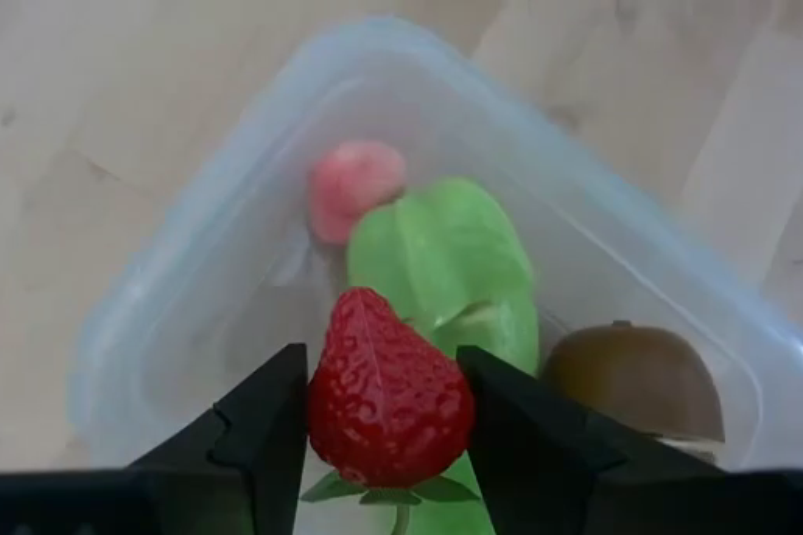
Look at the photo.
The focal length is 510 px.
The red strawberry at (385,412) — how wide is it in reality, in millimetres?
about 29 mm

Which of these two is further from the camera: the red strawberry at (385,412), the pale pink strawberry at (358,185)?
the pale pink strawberry

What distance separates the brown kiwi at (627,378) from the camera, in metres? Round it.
about 0.13 m

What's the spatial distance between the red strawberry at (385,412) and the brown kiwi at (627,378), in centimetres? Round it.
about 8 cm

